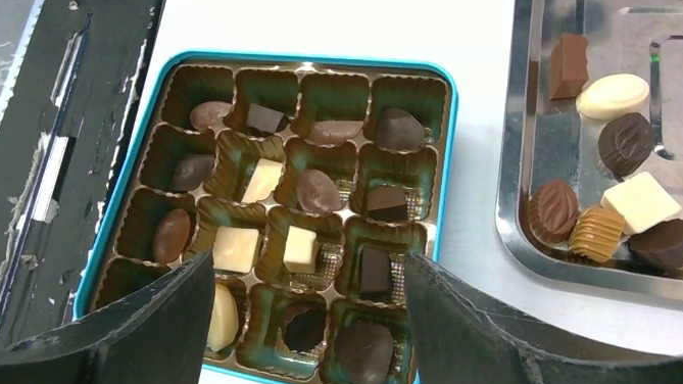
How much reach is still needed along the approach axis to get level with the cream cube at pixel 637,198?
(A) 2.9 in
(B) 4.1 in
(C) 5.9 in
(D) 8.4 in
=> (A)
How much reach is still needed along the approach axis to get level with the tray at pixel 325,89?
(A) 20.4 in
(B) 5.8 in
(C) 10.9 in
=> (B)
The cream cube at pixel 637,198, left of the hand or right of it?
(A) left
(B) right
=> (B)
